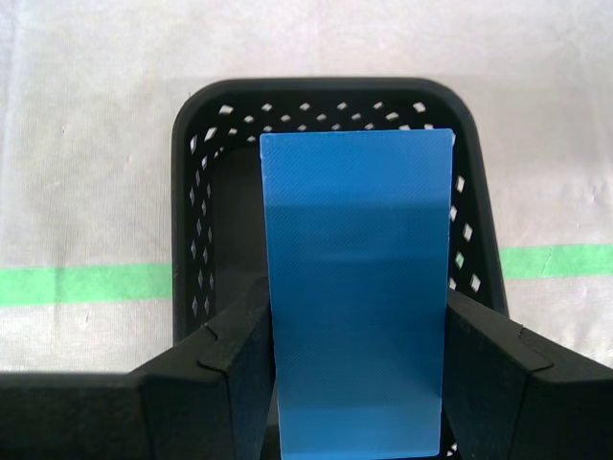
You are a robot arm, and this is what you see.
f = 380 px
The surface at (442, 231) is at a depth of 0.081m.
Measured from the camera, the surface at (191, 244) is 0.162m away.
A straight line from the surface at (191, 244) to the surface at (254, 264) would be 0.052m long.
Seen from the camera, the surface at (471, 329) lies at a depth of 0.074m.
